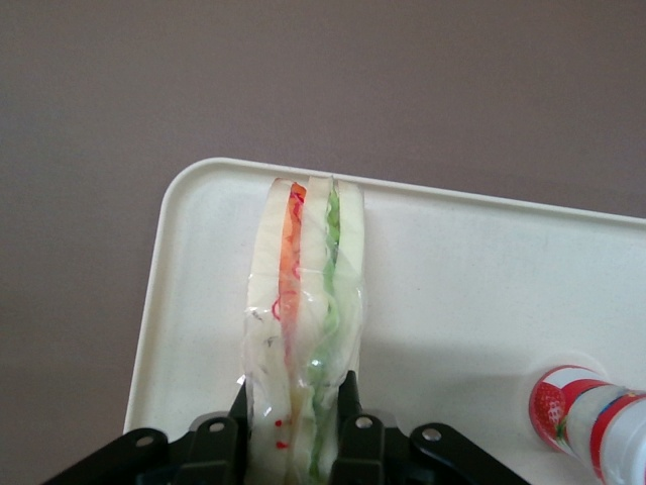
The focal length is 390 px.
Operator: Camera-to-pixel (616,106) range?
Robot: 24.1 cm
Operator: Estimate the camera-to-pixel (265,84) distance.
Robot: 23.8 cm
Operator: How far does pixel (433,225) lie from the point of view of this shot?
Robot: 23.1 cm
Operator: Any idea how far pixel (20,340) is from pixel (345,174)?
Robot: 21.5 cm
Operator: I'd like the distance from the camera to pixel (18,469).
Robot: 22.5 cm
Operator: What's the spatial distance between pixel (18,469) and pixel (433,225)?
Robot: 27.8 cm
